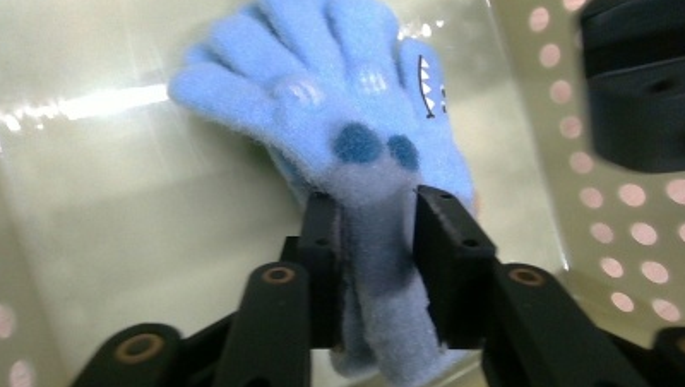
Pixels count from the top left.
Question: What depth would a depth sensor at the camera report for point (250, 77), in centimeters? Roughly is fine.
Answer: 12 centimeters

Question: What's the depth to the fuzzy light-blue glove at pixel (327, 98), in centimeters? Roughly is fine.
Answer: 11 centimeters

